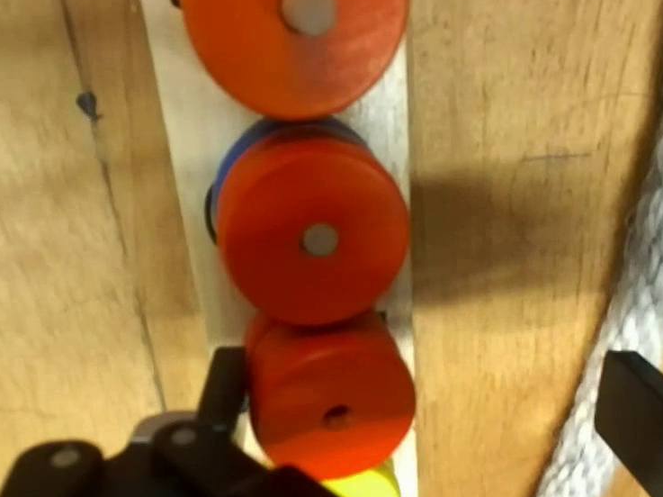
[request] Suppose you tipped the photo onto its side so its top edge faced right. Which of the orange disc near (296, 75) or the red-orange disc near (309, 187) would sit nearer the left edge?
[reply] The red-orange disc
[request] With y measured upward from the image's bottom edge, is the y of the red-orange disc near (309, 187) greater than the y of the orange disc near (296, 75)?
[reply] No
